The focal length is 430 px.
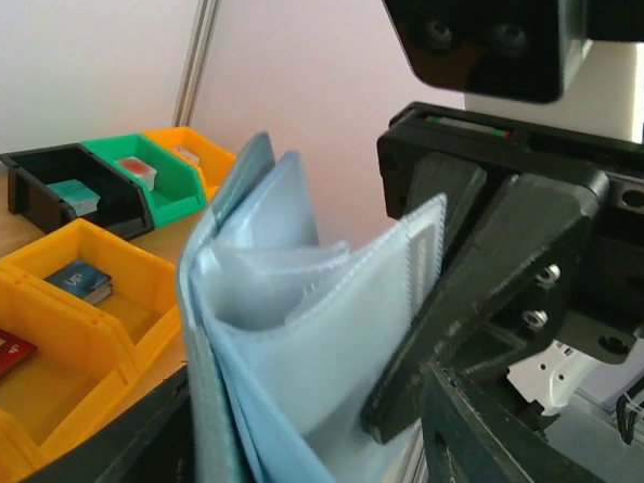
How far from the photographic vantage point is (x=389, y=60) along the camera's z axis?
2.309ft

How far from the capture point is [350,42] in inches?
28.40

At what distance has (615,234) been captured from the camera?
0.125m

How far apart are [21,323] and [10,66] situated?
374mm

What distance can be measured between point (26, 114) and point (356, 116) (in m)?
0.525

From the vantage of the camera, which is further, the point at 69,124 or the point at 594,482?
the point at 69,124

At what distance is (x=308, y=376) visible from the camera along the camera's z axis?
3.15 inches

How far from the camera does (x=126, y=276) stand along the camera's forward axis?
1.723 ft

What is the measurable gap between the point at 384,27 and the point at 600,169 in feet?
2.178

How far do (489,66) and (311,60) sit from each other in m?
0.715

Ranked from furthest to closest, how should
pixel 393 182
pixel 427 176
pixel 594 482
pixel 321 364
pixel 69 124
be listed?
pixel 69 124, pixel 393 182, pixel 427 176, pixel 321 364, pixel 594 482

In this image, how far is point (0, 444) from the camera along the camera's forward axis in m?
0.303

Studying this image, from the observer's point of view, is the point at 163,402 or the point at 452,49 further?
the point at 452,49

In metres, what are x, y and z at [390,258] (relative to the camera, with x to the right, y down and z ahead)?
(0.015, 0.004, 0.090)

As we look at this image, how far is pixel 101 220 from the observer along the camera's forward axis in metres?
0.638

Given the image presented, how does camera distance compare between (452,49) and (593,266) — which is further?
(593,266)

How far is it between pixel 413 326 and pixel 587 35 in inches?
3.11

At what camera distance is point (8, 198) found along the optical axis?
57.6cm

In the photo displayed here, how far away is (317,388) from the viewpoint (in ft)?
0.273

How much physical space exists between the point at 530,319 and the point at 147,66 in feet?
2.703

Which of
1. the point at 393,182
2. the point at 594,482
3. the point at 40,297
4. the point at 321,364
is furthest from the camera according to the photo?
the point at 40,297

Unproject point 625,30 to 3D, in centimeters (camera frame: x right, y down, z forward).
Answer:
(6.5, -4.5, 9.2)

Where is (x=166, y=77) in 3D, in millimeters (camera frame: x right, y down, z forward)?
(-308, -324, 826)
